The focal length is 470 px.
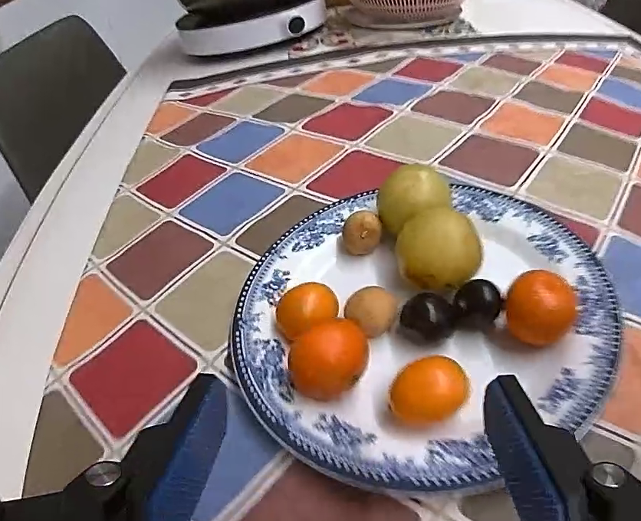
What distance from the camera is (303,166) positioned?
1.304ft

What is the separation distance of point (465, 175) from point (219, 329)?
21.7 cm

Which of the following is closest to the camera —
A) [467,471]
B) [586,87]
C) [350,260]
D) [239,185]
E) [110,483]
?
[110,483]

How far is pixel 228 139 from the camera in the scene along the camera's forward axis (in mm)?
461

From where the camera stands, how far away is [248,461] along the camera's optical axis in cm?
21.3

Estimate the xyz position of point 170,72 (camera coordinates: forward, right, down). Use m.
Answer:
(0.679, -0.241, -0.296)

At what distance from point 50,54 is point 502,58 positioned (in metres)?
0.761

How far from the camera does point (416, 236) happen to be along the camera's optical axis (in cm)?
24.7

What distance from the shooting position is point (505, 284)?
262 millimetres

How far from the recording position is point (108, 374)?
0.266 m

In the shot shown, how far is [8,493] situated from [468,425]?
10.33 inches

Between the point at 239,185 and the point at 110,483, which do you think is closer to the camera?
the point at 110,483

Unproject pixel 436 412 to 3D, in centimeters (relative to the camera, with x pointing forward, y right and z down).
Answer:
(19.4, 5.0, 6.7)

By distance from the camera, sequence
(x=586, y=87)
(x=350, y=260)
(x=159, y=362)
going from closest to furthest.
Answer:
(x=159, y=362), (x=350, y=260), (x=586, y=87)

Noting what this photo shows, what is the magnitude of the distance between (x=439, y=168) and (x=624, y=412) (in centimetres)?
23.5

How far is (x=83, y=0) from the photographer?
1344 mm

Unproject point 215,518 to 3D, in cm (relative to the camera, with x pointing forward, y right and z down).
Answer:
(19.3, -5.1, 12.0)

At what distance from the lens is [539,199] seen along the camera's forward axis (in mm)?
318

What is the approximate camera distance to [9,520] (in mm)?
67

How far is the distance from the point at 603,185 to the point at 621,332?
0.160m

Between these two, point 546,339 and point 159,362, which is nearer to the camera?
point 546,339

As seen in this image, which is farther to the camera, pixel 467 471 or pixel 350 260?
pixel 350 260

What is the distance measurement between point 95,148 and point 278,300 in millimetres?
385
